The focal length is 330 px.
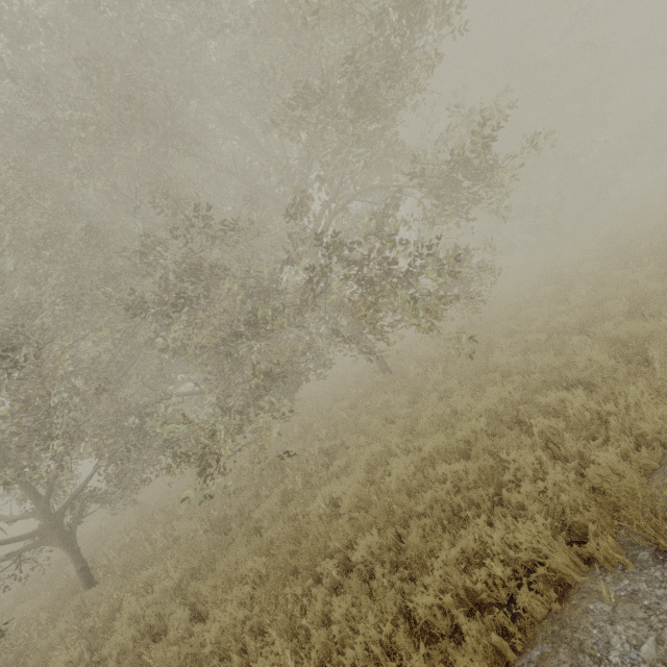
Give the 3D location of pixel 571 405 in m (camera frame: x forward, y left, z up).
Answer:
(5.12, -3.66, -1.11)

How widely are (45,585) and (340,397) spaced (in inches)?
427

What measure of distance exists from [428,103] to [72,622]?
25.7 metres

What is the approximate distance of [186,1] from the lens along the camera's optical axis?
7938mm

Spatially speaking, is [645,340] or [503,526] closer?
[503,526]

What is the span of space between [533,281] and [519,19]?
13132 millimetres

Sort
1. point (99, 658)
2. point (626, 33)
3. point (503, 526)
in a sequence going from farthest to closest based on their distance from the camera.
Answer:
1. point (626, 33)
2. point (99, 658)
3. point (503, 526)

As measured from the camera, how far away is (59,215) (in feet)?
28.0

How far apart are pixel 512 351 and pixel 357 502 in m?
5.55

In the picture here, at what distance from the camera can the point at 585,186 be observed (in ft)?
65.3

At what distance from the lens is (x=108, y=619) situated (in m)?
6.50

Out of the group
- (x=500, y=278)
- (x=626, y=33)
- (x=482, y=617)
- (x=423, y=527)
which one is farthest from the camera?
(x=626, y=33)

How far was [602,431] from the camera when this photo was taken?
4.76m

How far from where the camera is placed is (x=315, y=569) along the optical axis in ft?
17.2

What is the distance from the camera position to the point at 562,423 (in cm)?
499

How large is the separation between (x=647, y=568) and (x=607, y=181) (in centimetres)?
2270

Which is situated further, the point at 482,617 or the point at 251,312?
the point at 251,312

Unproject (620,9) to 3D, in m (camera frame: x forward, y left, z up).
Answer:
(15.80, -13.60, 15.33)

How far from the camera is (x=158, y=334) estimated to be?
8188 millimetres

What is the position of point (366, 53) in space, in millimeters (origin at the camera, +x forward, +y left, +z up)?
(7715, -759, 6473)

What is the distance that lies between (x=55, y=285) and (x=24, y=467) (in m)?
4.42

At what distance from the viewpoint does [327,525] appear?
5527 millimetres

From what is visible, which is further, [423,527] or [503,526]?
[423,527]
